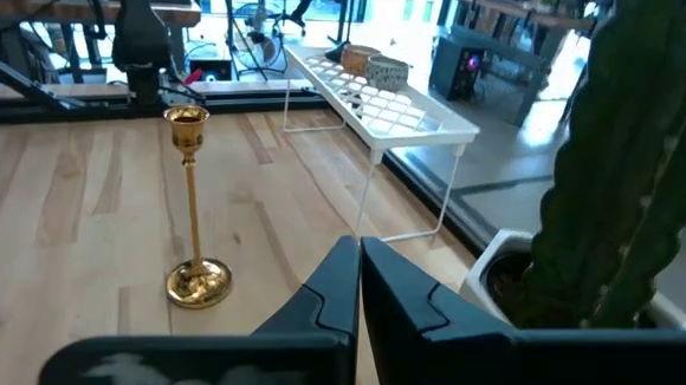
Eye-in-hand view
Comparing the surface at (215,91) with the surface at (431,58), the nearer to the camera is the surface at (215,91).
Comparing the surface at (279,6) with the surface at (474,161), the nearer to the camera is the surface at (474,161).
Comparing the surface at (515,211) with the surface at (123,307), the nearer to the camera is the surface at (123,307).
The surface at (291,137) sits 0.70 m from the camera.
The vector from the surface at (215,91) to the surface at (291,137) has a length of 0.23 m.
